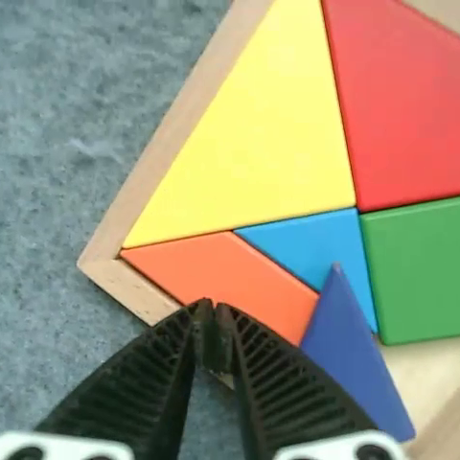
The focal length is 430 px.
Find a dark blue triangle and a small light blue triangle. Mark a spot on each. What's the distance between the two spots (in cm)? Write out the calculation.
Dark blue triangle: pixel (348, 346), depth ≈ 10.8 cm
Small light blue triangle: pixel (314, 244), depth ≈ 11.6 cm
Offset in the image plane ≈ 2.6 cm
Depth offset = 11.6 − 10.8 = 0.8 cm
Straight-line distance = √(offset in the image plane² + depth offset²) = √(2.6² + 0.8²) = 2.7 cm
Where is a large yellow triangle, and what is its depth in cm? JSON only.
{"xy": [262, 143], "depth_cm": 11.8}
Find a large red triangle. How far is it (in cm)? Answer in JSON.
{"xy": [425, 95], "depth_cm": 10.9}
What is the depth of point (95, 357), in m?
0.141
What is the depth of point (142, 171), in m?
0.125
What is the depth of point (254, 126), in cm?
11.8
